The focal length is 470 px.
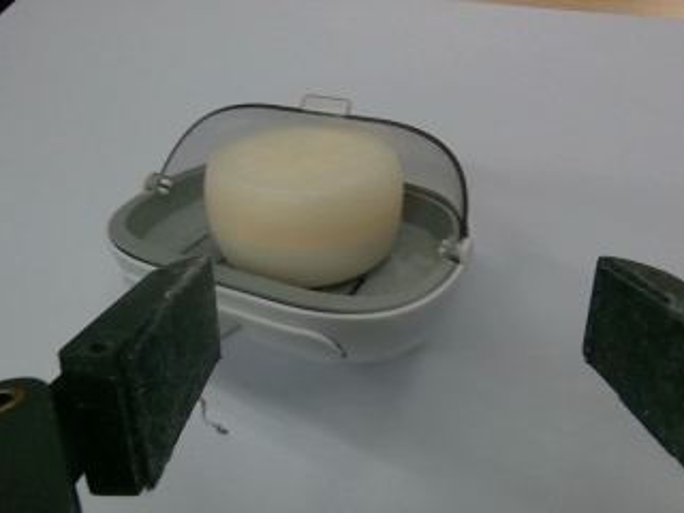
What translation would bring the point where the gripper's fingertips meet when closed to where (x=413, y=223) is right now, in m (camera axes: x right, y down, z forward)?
(0.012, -0.019, 0.057)

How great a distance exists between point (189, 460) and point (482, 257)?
140 mm

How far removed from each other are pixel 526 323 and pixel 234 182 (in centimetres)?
11.8

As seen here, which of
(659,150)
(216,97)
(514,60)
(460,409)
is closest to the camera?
(460,409)

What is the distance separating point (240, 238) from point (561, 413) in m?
0.122

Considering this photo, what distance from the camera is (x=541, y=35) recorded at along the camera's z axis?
25.3 centimetres

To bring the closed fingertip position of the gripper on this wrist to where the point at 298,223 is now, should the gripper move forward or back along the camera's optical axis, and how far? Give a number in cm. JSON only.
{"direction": "forward", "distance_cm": 3.1}

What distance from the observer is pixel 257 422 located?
7.06 inches

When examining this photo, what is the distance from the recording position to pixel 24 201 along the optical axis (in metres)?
0.287

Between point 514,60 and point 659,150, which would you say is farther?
point 514,60

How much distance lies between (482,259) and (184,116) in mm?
206

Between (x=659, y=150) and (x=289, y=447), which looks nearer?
(x=289, y=447)

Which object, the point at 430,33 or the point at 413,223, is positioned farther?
the point at 430,33

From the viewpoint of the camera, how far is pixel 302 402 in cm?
17.9

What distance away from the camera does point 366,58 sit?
10.99 inches

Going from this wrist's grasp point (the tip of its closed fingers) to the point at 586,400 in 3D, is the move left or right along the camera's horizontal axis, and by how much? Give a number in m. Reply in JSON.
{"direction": "right", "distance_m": 0.069}

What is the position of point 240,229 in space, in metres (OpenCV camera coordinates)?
(-0.032, -0.008, 0.148)

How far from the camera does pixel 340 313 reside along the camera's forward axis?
0.133m

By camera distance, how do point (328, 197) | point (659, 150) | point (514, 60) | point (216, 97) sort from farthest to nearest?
point (216, 97) → point (514, 60) → point (659, 150) → point (328, 197)

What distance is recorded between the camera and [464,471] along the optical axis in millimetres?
153

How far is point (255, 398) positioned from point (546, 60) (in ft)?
0.729

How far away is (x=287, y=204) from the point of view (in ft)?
0.465

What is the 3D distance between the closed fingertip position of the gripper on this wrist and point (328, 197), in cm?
4.3

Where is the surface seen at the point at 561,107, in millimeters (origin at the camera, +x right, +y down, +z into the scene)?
(108, -73, 223)

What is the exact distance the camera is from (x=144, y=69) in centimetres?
33.4

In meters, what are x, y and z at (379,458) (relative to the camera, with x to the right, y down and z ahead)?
(0.013, 0.071, 0.162)

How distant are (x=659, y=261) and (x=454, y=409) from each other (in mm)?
98
